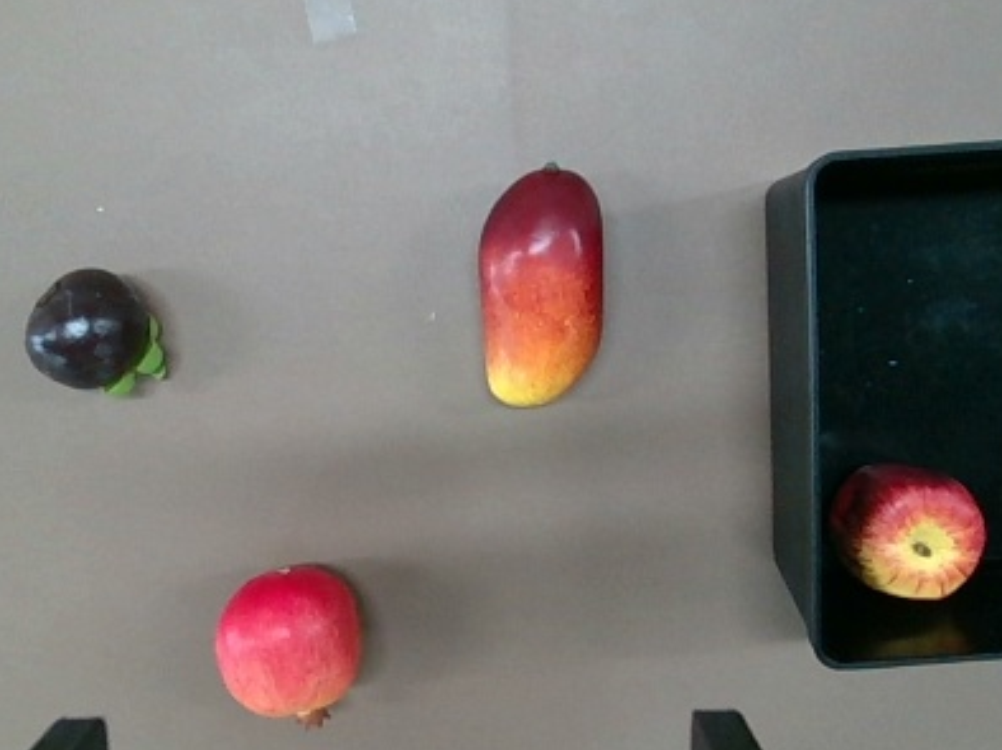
(1) If I poke the dark purple mangosteen seen at column 92, row 329 on its left side, will it slide toward the centre of the photo?
Solution: Yes.
(2) To widen the gap between the red-orange mango seen at column 542, row 288 and the red pomegranate seen at column 288, row 644 by nudging only the red pomegranate seen at column 288, row 644, which side of the red pomegranate seen at column 288, row 644 do you touch, left or right, in the camera's view?
Solution: Right.
(3) Suppose a tracker confused the two and placed the dark purple mangosteen seen at column 92, row 329 at the red-orange mango seen at column 542, row 288's location. In the image, is its error toward the left or right?
Solution: Right.
(4) Measuring horizontal pixel position from the image's left edge, is the apple seen at column 906, row 530 farther from that edge than the red pomegranate seen at column 288, row 644?
Solution: Yes.
(5) Rotating the image by a full turn, which half holds the apple seen at column 906, row 530, left or right?
Solution: Right.
